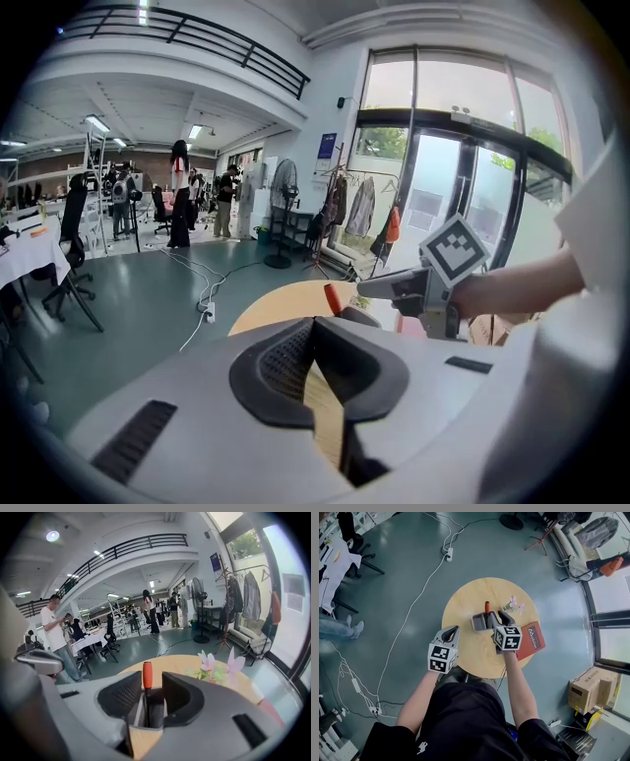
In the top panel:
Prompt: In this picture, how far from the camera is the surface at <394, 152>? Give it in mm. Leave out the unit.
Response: 1848

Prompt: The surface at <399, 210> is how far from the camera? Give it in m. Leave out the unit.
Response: 1.945

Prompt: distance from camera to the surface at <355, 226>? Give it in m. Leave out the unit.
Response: 2.006

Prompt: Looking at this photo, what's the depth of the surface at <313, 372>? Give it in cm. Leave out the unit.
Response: 22.9

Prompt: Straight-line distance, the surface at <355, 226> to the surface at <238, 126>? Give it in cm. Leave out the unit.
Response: 389.9

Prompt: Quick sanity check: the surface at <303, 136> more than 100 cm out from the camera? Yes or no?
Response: Yes

